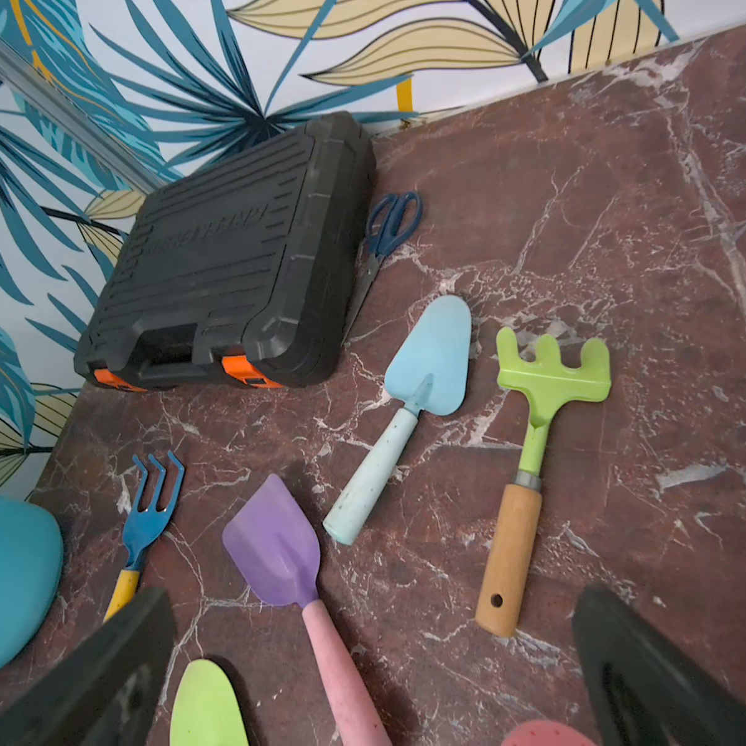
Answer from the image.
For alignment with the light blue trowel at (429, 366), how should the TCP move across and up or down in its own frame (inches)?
right 1.7, down 2.5
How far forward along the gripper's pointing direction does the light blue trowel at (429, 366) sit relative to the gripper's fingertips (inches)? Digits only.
9.6
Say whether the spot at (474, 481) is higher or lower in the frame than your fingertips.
higher
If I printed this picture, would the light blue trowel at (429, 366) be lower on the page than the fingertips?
no
